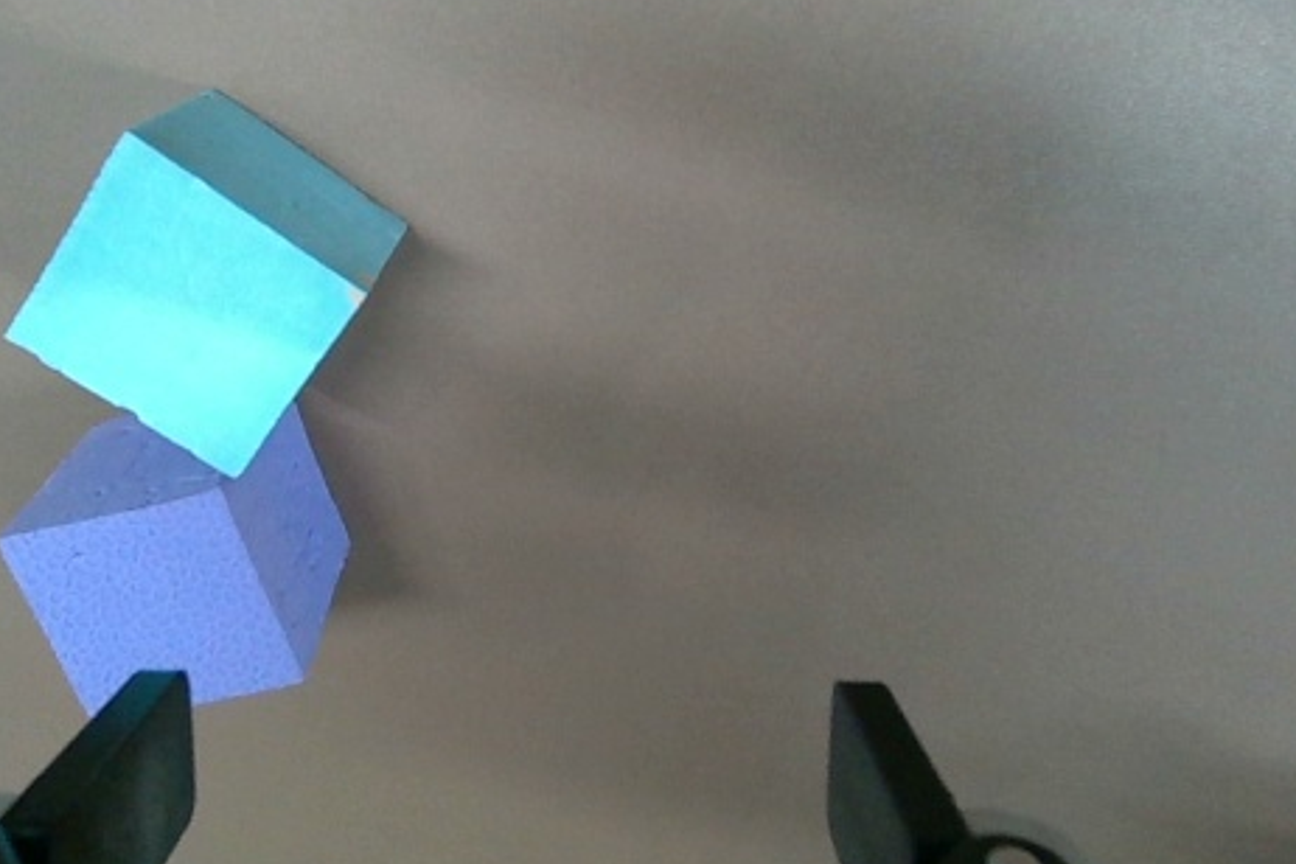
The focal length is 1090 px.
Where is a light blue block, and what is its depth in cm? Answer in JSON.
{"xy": [220, 256], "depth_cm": 23.9}
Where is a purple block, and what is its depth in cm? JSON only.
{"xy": [152, 559], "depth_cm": 26.4}
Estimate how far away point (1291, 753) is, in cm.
36.3
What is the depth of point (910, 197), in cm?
29.4
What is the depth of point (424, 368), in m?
0.312
